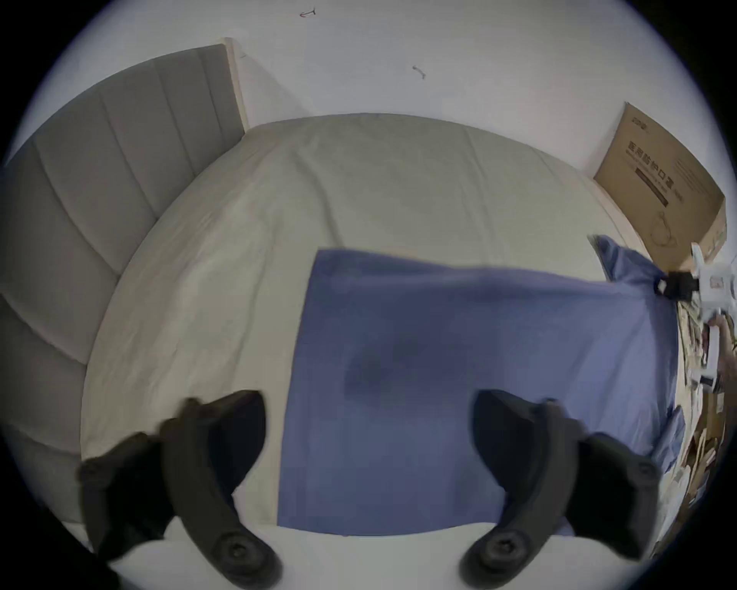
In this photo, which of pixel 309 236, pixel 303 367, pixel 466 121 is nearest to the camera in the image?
pixel 303 367

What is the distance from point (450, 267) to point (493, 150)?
0.47 metres

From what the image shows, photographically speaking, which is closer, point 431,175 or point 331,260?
point 331,260

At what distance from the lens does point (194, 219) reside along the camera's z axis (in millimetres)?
267

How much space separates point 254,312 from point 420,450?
0.592 ft

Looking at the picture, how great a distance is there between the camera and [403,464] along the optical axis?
0.408 feet

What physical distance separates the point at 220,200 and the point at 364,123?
0.42 meters

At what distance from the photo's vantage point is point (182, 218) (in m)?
0.27

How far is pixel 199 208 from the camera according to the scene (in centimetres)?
28.3

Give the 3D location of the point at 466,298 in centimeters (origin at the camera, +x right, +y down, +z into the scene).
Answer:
(9.3, 0.2, 19.4)

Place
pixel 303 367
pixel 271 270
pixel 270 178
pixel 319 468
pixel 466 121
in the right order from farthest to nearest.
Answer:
pixel 466 121 > pixel 270 178 > pixel 271 270 > pixel 303 367 > pixel 319 468

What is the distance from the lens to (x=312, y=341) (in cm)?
17.2

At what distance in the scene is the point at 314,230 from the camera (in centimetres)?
23.7

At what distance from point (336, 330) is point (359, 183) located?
0.22 m

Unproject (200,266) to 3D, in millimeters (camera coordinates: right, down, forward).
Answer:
(-206, -36, 214)

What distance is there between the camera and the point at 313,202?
0.27 meters

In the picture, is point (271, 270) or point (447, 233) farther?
point (447, 233)

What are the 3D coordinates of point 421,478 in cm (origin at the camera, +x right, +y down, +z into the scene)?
(3.8, 13.1, 11.8)

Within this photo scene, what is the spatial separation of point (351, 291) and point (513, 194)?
1.124ft

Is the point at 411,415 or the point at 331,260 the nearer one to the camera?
the point at 411,415

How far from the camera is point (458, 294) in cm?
19.7

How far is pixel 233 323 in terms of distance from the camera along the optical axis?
0.18 m

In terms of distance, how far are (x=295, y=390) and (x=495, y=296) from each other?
201 millimetres
